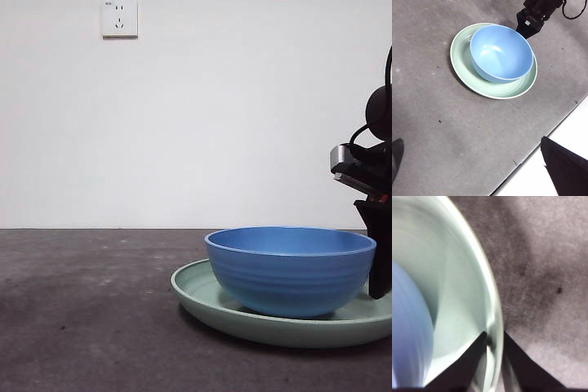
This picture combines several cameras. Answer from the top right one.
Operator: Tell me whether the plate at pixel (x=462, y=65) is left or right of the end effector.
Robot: left
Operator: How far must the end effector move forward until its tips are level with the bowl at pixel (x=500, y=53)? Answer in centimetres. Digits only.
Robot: 34.6
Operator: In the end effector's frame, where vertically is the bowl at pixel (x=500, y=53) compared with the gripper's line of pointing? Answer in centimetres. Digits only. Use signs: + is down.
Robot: -1.7
